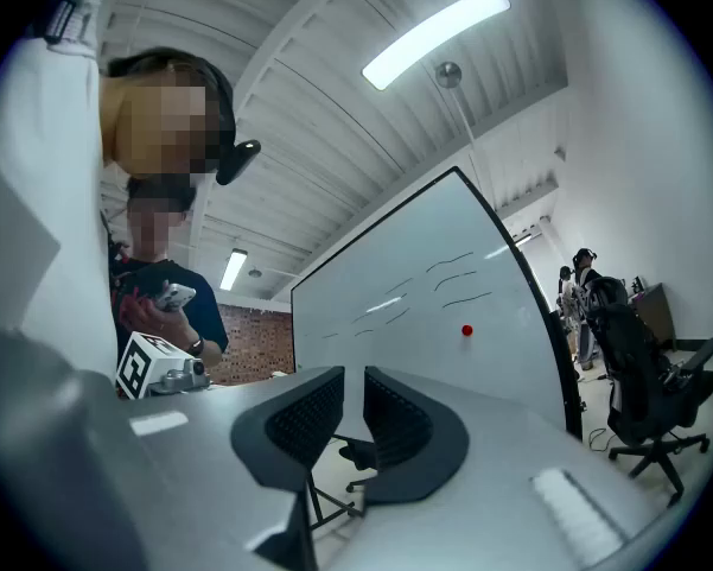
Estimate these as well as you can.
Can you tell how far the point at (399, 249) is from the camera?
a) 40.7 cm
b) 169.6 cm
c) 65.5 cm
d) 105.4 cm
c
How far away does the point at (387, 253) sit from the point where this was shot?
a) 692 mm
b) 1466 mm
a
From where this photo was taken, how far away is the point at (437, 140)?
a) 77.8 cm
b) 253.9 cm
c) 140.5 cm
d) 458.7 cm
c
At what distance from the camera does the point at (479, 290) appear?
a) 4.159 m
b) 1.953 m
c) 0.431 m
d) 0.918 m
c
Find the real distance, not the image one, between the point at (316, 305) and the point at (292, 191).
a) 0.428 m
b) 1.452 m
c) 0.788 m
b
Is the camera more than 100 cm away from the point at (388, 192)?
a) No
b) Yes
b
